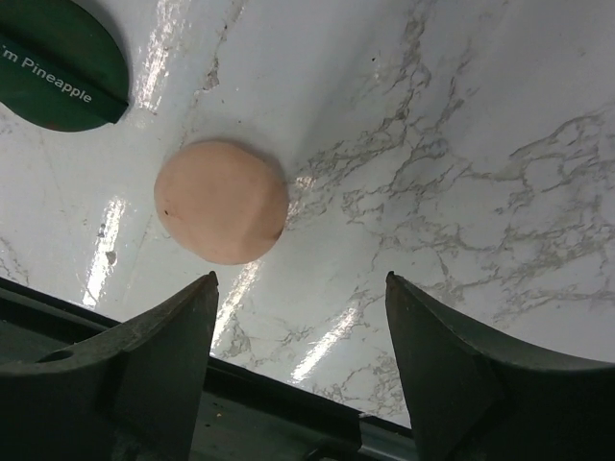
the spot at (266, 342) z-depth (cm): 23
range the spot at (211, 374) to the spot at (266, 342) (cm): 5
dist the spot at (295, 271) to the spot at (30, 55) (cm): 14
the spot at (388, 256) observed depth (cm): 19
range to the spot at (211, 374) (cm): 25
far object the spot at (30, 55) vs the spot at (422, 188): spot at (422, 188)
